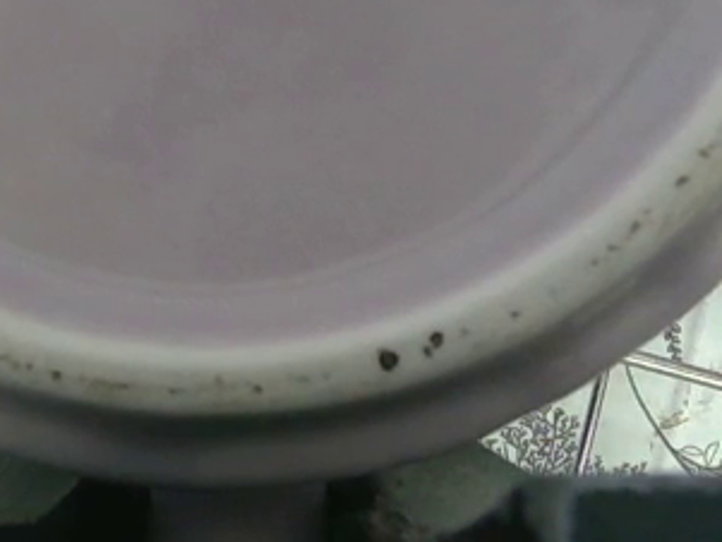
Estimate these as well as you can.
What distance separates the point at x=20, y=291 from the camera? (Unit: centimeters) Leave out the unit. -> 6.5
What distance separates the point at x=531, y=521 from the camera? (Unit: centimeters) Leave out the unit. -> 4.3
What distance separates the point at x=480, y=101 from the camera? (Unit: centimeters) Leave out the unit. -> 6.8
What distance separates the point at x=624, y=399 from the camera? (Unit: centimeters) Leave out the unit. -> 20.5
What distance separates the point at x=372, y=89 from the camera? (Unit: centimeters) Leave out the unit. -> 6.7
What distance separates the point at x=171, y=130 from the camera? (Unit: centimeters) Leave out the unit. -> 6.6
